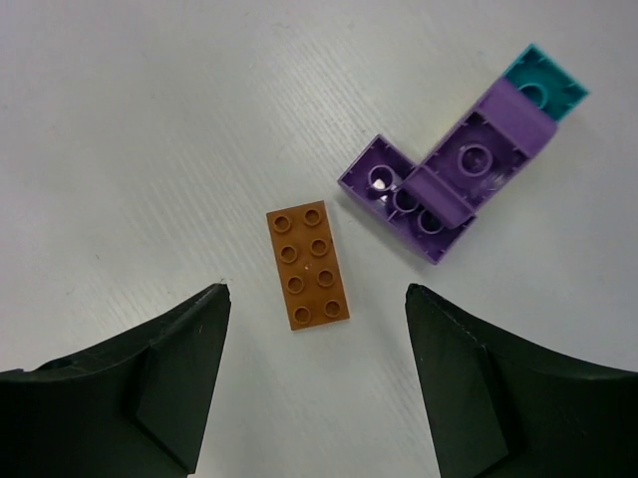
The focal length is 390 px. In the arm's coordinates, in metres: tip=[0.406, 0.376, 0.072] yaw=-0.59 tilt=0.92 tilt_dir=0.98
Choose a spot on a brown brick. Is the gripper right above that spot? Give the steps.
Brown brick: at (307, 266)
Spot straight below the gripper: (317, 284)
Offset right in the picture ~ -0.005 m
Offset up in the picture ~ 0.010 m
Picture right, in the arm's axes = (cos(yaw), sin(yaw)) = (cos(-0.59), sin(-0.59)) = (0.831, -0.556)
Picture up, in the arm's axes = (-sin(yaw), cos(yaw)) = (0.556, 0.831)
Move = offset right * picture right + offset up * picture up = -0.005 * (0.831, -0.556) + 0.010 * (0.556, 0.831) = (0.001, 0.011) m
Goal = tip + move = (0.406, 0.376) + (0.001, 0.011) = (0.407, 0.387) m
Length of the move = sqrt(0.001**2 + 0.011**2) = 0.011 m
Lined up (within 0.02 m)? 0.011 < 0.02, so yes
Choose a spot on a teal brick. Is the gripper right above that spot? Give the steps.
Teal brick: at (546, 82)
Spot straight below the gripper: (317, 284)
Offset right in the picture ~ 0.096 m
Offset up in the picture ~ 0.085 m
Picture right, in the arm's axes = (cos(yaw), sin(yaw)) = (cos(-0.59), sin(-0.59)) = (0.831, -0.556)
Picture up, in the arm's axes = (-sin(yaw), cos(yaw)) = (0.556, 0.831)
Move = offset right * picture right + offset up * picture up = 0.096 * (0.831, -0.556) + 0.085 * (0.556, 0.831) = (0.127, 0.017) m
Goal = tip + move = (0.406, 0.376) + (0.127, 0.017) = (0.533, 0.393) m
Length of the move = sqrt(0.127**2 + 0.017**2) = 0.128 m
Lined up (within 0.02 m)? 0.128 >= 0.02, so no
